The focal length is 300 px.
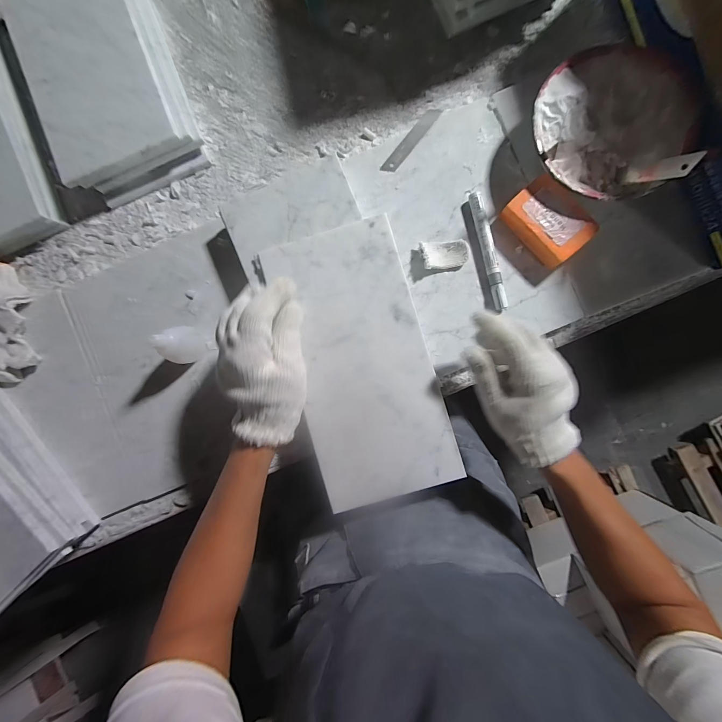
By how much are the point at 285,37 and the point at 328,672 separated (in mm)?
683

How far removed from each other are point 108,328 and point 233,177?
260 mm

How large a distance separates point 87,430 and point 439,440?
45.8 cm

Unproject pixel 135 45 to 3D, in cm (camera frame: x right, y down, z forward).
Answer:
(-27.5, -38.3, 36.9)

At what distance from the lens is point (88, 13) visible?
37.7 cm

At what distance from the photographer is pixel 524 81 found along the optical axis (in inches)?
15.25

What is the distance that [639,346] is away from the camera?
1.127m

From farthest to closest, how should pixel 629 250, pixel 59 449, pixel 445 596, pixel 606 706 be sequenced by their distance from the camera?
pixel 59 449 → pixel 629 250 → pixel 445 596 → pixel 606 706

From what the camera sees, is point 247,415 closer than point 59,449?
Yes

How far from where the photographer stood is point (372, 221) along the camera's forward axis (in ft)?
1.120

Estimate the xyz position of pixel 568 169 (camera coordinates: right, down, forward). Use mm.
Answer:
(235, -217, 343)

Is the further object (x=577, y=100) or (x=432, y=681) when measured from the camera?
(x=577, y=100)

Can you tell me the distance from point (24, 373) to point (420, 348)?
52.7cm

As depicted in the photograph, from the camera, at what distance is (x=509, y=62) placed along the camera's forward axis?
0.395 metres

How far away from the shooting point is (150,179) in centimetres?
40.1

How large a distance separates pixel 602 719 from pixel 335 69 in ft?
2.131

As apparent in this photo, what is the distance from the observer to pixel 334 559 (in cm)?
33.9

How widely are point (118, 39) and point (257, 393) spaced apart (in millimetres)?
483

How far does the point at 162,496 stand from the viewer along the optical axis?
40.7cm

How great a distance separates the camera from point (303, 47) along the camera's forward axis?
41.1 centimetres

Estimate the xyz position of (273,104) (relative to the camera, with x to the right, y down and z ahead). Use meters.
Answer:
(-0.118, -0.347, 0.411)

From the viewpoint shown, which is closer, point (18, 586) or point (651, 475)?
point (18, 586)

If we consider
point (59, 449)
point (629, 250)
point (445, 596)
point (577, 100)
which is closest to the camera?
point (445, 596)
